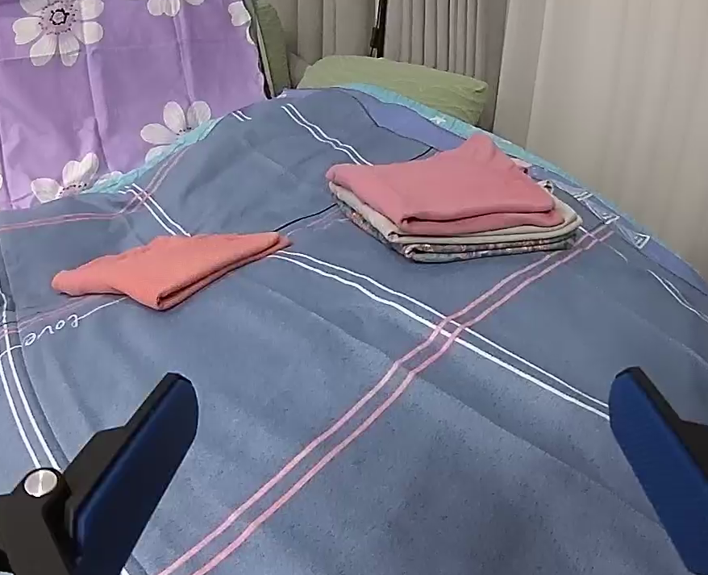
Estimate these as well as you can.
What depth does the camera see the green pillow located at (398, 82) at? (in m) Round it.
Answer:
~1.02 m
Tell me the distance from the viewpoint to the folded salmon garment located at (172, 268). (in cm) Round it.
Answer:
~49 cm
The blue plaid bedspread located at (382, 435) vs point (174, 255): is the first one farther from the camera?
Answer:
no
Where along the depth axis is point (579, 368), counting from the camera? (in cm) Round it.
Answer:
~38 cm
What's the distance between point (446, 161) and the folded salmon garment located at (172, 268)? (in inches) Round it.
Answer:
~14 in
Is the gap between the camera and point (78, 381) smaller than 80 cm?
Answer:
yes
